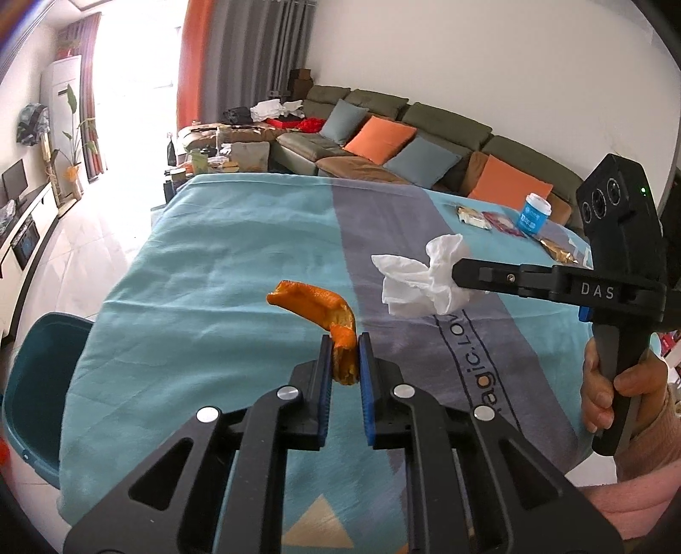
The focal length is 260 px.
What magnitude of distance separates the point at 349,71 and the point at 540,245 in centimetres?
276.1

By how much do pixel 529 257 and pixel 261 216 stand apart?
380mm

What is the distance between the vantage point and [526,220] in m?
0.396

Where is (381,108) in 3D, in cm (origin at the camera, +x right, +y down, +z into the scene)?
(29.2, -131.4, 177.4)

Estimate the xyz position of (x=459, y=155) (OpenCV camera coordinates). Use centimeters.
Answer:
(69.0, -70.4, 134.0)

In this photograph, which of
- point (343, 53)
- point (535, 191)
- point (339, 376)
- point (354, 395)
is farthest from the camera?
point (343, 53)

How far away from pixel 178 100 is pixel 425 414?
3552 millimetres

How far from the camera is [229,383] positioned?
12.8 cm

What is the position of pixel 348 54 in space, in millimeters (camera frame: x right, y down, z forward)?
(46, -2343, 2068)

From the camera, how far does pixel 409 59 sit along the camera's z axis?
5.228ft

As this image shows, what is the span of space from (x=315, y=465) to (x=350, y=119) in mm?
2152

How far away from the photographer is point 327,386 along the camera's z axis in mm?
82

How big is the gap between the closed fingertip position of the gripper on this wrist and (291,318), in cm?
5.5

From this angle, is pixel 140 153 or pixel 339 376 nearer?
pixel 339 376

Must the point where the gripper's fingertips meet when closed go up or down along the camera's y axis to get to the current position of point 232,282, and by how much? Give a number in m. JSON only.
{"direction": "up", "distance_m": 0.028}

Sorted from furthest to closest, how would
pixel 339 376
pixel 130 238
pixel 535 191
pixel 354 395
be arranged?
pixel 130 238
pixel 535 191
pixel 354 395
pixel 339 376

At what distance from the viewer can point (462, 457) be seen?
56 millimetres

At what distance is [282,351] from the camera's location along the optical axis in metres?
0.152

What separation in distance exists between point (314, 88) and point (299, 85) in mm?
409

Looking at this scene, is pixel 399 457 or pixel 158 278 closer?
pixel 399 457

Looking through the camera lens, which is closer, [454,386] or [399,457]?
[399,457]

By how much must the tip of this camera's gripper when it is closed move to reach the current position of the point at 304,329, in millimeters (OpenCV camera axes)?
(-26, 2, 38)

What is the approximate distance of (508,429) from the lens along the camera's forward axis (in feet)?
0.170

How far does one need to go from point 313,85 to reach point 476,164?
97.47 inches

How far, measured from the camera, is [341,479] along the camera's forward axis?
100mm

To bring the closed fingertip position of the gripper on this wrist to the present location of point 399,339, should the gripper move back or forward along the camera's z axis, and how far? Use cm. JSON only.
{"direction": "forward", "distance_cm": 4.7}

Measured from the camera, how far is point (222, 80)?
2.288 metres
